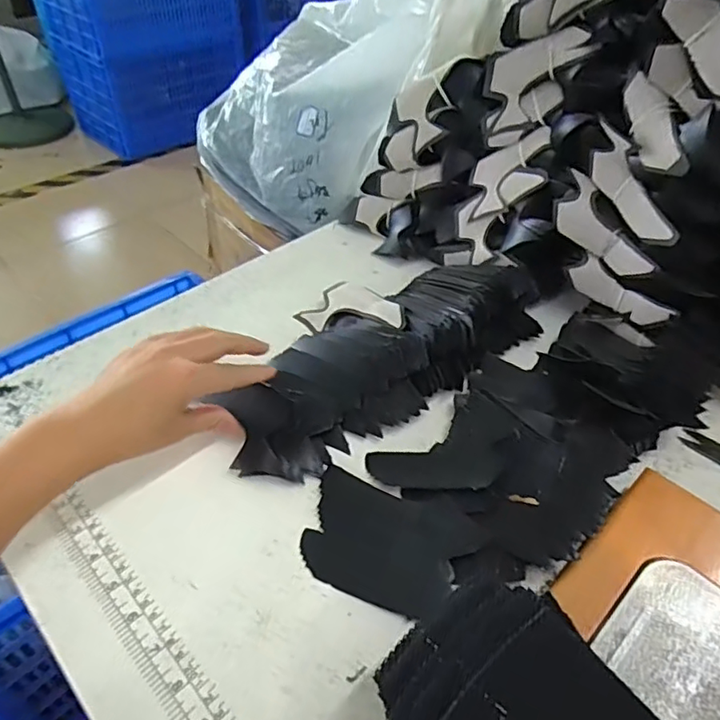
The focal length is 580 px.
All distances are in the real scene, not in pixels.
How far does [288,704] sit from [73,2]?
2.29 meters

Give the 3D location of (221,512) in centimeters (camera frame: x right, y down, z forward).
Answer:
(-9.5, 10.4, 39.3)

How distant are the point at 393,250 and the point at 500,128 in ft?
0.51

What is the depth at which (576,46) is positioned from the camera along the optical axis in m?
0.44

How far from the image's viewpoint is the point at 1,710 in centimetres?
77.4

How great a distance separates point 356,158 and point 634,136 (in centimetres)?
37.2

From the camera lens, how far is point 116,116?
2160 mm

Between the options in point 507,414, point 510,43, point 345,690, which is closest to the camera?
point 345,690

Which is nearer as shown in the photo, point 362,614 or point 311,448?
point 362,614

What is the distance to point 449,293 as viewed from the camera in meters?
0.50

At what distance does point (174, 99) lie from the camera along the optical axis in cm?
230.6

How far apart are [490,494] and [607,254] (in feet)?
0.75

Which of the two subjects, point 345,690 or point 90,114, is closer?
point 345,690

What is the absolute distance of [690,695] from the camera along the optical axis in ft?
0.96

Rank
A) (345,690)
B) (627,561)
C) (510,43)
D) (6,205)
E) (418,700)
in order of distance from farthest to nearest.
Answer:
(6,205)
(510,43)
(627,561)
(345,690)
(418,700)

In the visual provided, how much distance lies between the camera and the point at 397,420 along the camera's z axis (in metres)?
0.43

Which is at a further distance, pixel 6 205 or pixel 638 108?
pixel 6 205

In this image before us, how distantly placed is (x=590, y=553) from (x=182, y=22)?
7.861 ft

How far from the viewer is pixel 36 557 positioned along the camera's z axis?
1.194ft

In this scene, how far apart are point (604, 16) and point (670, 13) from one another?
63 mm

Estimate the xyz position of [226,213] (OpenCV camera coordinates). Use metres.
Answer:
(-0.239, -0.263, 1.031)

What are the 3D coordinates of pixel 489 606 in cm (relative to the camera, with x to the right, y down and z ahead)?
(6.1, 11.7, 27.4)

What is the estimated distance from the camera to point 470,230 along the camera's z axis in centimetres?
53.7
